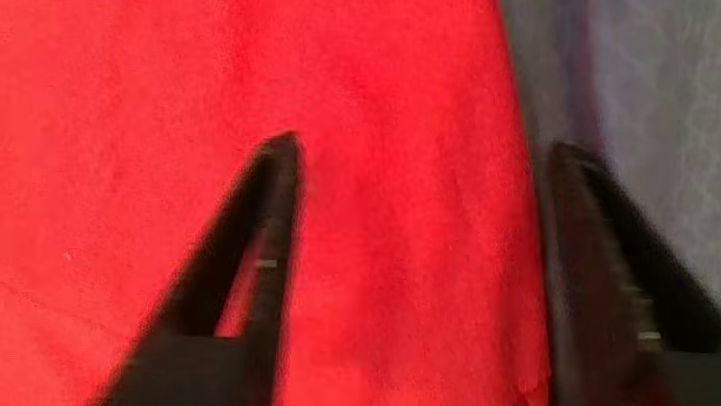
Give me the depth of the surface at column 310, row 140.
140 mm
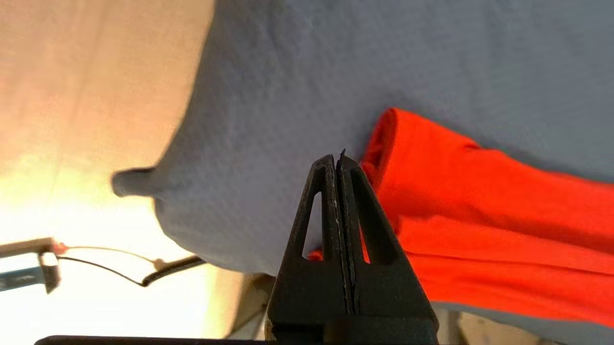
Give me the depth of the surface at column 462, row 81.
235 mm
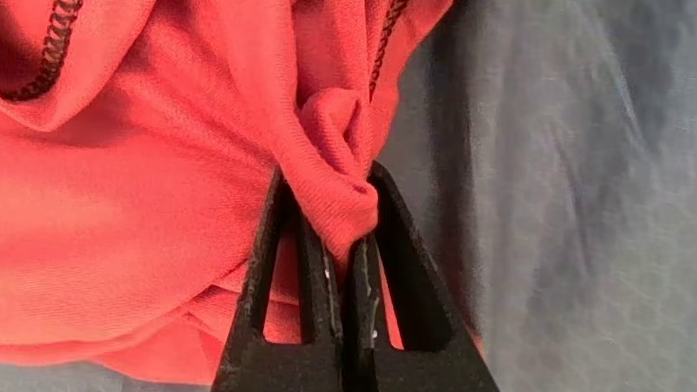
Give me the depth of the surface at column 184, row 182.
126 mm
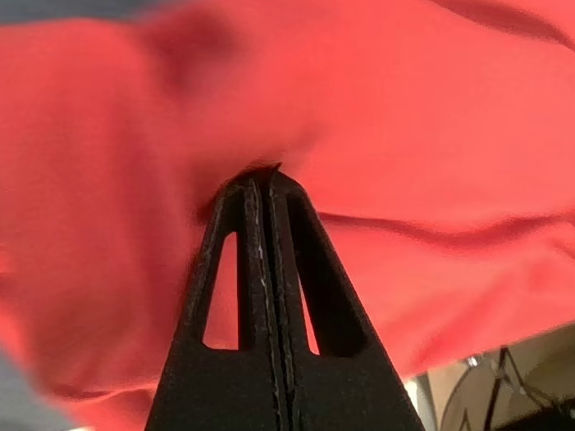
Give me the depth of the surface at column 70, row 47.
119 mm
